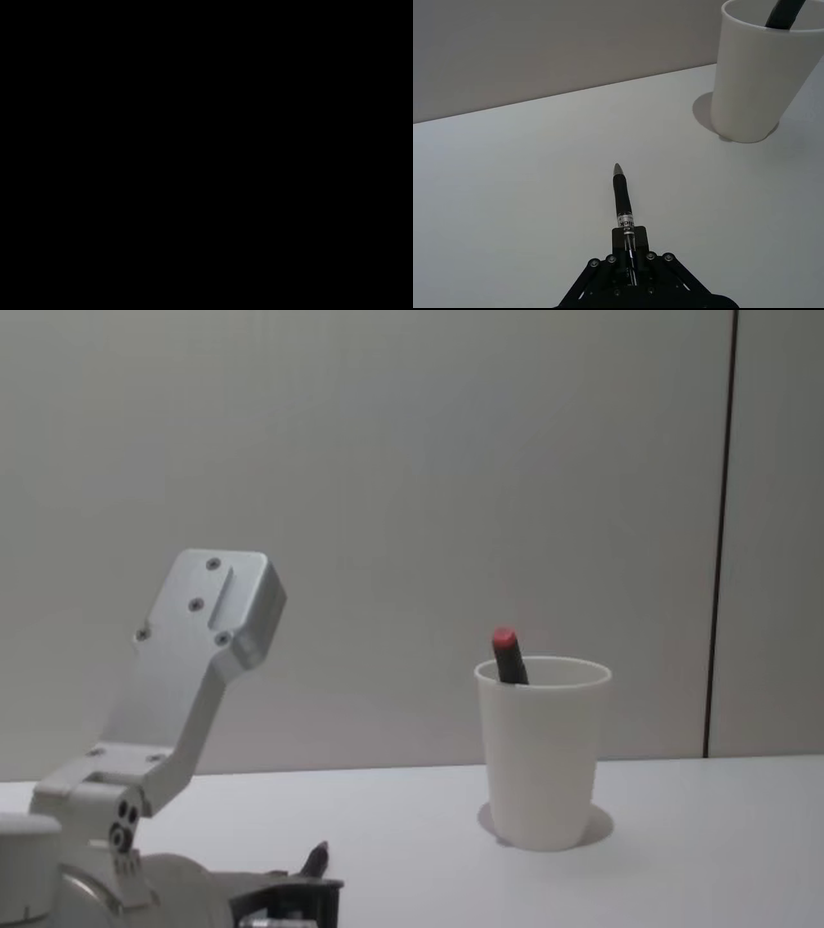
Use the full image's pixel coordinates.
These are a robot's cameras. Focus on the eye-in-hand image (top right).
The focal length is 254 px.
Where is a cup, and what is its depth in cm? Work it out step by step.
Pixel: (756, 77)
Endpoints: (717, 53), (806, 79)
Size in the image = √((806 - 717)² + (79 - 53)²) = 93 px
True size ≈ 6.8 cm
Depth = focal length · true size / size in the image = 254 · 6.8 / 93 = 18.6 cm
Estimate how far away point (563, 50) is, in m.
0.276
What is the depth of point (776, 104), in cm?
20.5
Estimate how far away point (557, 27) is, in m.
0.258
